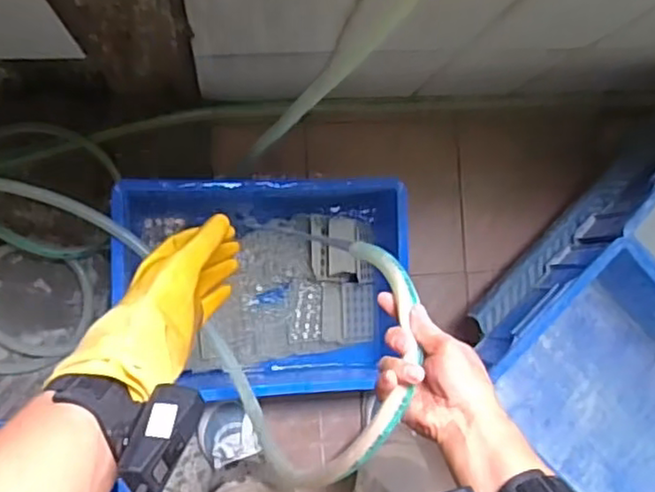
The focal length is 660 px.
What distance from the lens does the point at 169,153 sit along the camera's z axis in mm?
1219

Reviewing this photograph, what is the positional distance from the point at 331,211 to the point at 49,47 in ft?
1.766

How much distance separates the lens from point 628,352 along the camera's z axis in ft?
3.879

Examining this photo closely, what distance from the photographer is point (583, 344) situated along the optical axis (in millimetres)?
1163

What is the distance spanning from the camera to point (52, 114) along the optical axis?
3.635 feet

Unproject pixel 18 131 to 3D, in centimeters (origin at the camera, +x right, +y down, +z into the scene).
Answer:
(-51.9, -19.2, 110.8)

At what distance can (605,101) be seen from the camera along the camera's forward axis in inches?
49.06

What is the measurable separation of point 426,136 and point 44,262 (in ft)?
2.466

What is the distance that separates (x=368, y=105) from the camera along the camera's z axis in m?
1.273

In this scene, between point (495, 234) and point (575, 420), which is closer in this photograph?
point (575, 420)

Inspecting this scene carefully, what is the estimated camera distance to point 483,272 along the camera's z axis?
4.303ft

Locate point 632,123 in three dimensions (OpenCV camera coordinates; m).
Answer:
(0.586, -0.235, 1.267)

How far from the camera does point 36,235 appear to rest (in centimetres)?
116.2

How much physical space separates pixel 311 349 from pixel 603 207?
1.909 feet

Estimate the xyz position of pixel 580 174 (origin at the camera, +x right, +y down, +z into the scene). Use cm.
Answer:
(51.4, -14.5, 133.9)

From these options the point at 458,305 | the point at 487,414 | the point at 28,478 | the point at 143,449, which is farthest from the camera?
the point at 458,305

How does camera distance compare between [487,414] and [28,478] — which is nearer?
[28,478]

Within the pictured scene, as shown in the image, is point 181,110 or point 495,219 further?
point 495,219

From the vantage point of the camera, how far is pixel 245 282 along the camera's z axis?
3.899ft

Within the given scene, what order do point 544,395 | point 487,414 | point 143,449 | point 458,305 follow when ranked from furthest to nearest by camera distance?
point 458,305
point 544,395
point 487,414
point 143,449

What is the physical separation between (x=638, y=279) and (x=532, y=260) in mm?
187

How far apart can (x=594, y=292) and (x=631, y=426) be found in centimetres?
25.7

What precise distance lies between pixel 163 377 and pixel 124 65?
694mm
